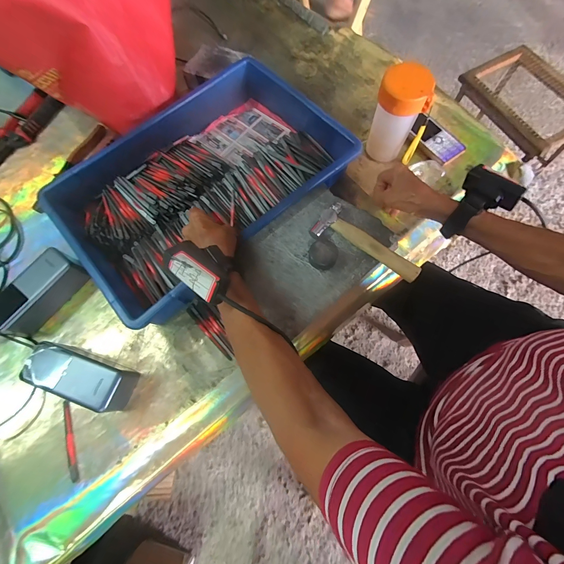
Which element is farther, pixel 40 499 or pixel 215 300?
pixel 40 499

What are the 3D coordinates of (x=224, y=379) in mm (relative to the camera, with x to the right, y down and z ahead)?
(-81, 138, 403)

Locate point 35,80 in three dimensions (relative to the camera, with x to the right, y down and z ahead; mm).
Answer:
(-409, -333, 474)

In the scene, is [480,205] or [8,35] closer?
[480,205]

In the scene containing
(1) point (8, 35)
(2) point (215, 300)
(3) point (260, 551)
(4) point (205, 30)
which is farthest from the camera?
(3) point (260, 551)

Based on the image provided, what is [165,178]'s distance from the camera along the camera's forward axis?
1.554 ft

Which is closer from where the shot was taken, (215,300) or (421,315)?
(215,300)

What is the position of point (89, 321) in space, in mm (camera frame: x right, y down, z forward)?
(-295, 60, 439)

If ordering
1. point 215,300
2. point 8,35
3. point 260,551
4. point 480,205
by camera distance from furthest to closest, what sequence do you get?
point 260,551, point 8,35, point 480,205, point 215,300

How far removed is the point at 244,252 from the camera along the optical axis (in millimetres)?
397

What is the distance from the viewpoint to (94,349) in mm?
420

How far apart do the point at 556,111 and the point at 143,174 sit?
159.7cm

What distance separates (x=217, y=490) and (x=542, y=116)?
5.988 ft

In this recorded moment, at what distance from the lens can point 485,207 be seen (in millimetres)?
361

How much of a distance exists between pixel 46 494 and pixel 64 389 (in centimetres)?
13.8

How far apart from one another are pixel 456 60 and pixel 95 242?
5.526 feet

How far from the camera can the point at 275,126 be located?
0.544 metres

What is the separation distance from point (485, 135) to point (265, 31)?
0.504 meters

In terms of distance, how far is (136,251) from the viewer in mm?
432

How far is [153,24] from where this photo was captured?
17.37 inches

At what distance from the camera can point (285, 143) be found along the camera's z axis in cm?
47.3

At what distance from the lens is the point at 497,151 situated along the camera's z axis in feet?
1.653

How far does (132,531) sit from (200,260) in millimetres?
872
